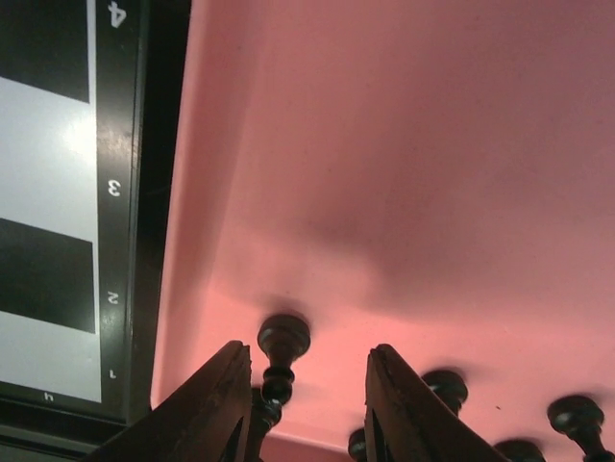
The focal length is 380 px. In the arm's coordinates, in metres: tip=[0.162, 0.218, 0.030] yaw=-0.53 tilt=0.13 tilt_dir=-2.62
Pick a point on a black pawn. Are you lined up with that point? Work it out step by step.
Black pawn: at (575, 416)
Where the gripper would land: (316, 317)
Error right in the picture ≈ 0.083 m
Error up in the picture ≈ -0.033 m
Picture right, in the arm's axes = (cos(yaw), sin(yaw)) = (cos(-0.53), sin(-0.53)) = (0.863, -0.506)
Picture up, in the arm's axes = (-sin(yaw), cos(yaw)) = (0.506, 0.863)
Move = error right × picture right + error up × picture up = 0.083 × (0.863, -0.506) + (-0.033) × (0.506, 0.863) = (0.055, -0.070) m
New position = tip + move = (0.162, 0.218) + (0.055, -0.070) = (0.217, 0.148) m
Distance to move = √(0.055² + (-0.070)²) = 0.089 m
Lined up (within 0.02 m)? 0.089 ≥ 0.02, so no
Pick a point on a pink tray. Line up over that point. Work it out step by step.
Pink tray: at (396, 164)
Where the gripper would land: (316, 317)
Error right in the picture ≈ 0.017 m
Error up in the picture ≈ 0.048 m
Picture right, in the arm's axes = (cos(yaw), sin(yaw)) = (cos(-0.53), sin(-0.53)) = (0.863, -0.506)
Picture up, in the arm's axes = (-sin(yaw), cos(yaw)) = (0.506, 0.863)
Move = error right × picture right + error up × picture up = 0.017 × (0.863, -0.506) + 0.048 × (0.506, 0.863) = (0.039, 0.033) m
New position = tip + move = (0.162, 0.218) + (0.039, 0.033) = (0.201, 0.251) m
Distance to move = √(0.039² + 0.033²) = 0.051 m
Lined up before the move (within 0.02 m)? 0.051 ≥ 0.02, so no
